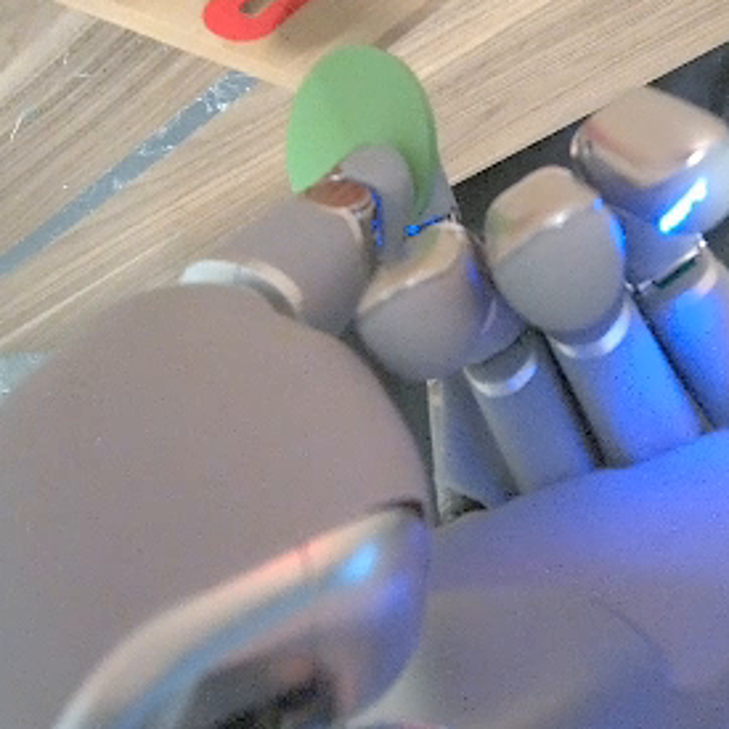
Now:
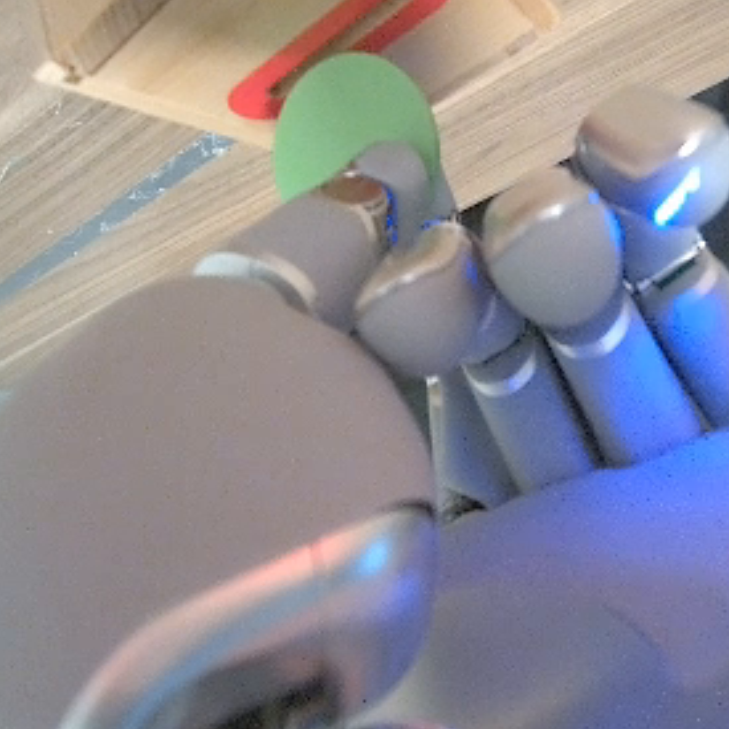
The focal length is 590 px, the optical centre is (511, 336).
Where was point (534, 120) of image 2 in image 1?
[535, 80]
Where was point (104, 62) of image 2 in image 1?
out of view
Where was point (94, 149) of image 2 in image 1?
[102, 102]
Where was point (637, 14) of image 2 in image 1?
out of view
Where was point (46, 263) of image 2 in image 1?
[63, 220]
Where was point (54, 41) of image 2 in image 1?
out of view
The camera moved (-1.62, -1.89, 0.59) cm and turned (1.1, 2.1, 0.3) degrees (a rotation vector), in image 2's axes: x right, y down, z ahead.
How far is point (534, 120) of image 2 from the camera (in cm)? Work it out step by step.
In image 1: (535, 80)
Lens distortion: small, but non-square pixels can throw off triangulation
Estimated depth: about 41.6 cm
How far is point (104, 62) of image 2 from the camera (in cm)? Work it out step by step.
In image 1: out of view, so can't triangulate
Estimated depth: about 12.1 cm
